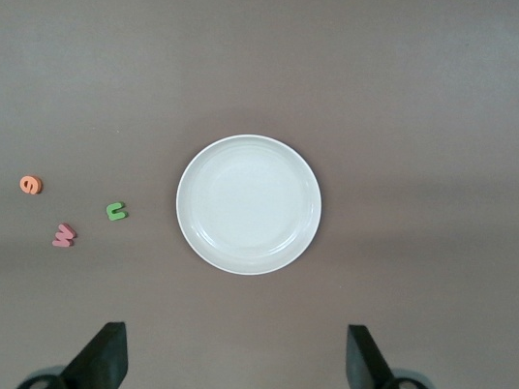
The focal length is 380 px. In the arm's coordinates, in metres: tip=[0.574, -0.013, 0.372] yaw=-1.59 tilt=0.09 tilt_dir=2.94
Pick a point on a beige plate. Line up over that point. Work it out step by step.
Beige plate: at (248, 204)
Where the gripper would land: (258, 187)
Gap right in the image ≈ -0.015 m
Gap up in the image ≈ -0.025 m
Image right, in the arm's axes = (cos(yaw), sin(yaw)) = (cos(-1.59), sin(-1.59)) = (-0.019, -1.000)
Image up, in the arm's axes = (-sin(yaw), cos(yaw)) = (1.000, -0.019)
Move = gap right × image right + gap up × image up = -0.015 × (-0.019, -1.000) + (-0.025) × (1.000, -0.019) = (-0.025, 0.015) m
Goal = tip + move = (0.574, -0.013) + (-0.025, 0.015) = (0.549, 0.002) m
Distance to move = √((-0.025)² + 0.015²) = 0.029 m
Lined up before moving (within 0.02 m)? 0.029 ≥ 0.02, so no
